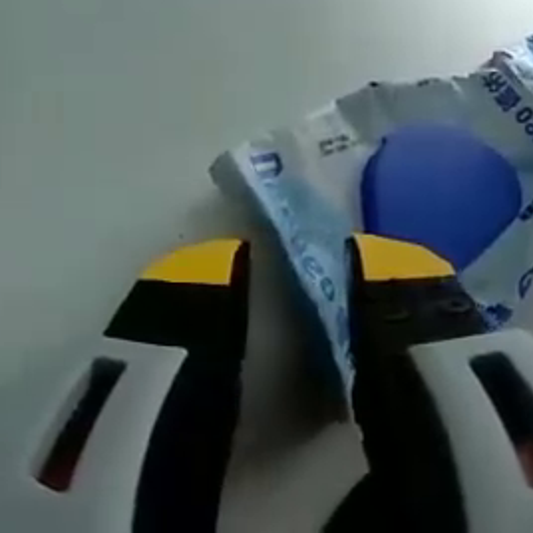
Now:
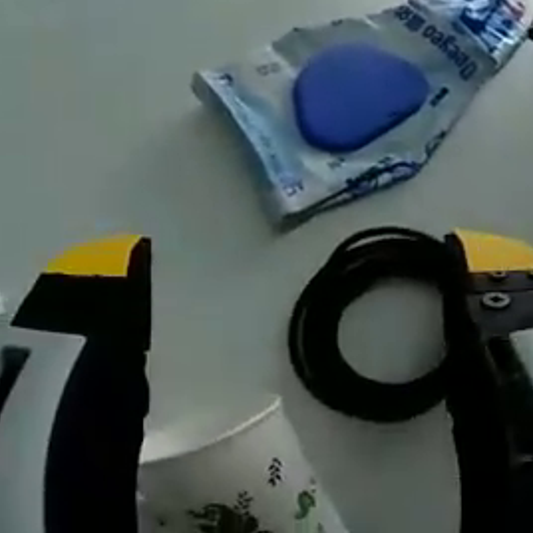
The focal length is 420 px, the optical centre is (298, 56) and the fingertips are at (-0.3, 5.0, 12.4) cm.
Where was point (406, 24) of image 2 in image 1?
[497, 100]
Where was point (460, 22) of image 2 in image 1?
out of view
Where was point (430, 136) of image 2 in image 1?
[524, 268]
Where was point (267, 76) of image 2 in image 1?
[331, 157]
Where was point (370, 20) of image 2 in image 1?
[458, 86]
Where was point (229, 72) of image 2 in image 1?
[278, 149]
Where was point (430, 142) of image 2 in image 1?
[524, 277]
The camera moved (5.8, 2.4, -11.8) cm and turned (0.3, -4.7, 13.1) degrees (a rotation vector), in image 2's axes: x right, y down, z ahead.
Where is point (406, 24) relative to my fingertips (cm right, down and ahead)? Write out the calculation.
In image 1: (497, 100)
Lens distortion: too large to triangulate
Depth ≈ 35.5 cm
Right of the camera ≈ 9.4 cm
Down from the camera ≈ -2.7 cm
From the fingertips = (right, down, depth) - fingertips = (9.4, -2.7, 35.5) - (-0.3, 5.0, 12.4) = (9.7, -7.7, 23.1) cm
Is that point where the fingertips would close? no
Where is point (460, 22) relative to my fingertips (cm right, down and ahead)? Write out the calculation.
In image 1: out of view, so can't triangulate
Depth ≈ 34.0 cm
Right of the camera ≈ 13.8 cm
Down from the camera ≈ -2.8 cm
From the fingertips = (right, down, depth) - fingertips = (13.8, -2.8, 34.0) - (-0.3, 5.0, 12.4) = (14.1, -7.8, 21.6) cm
Is that point where the fingertips would close? no
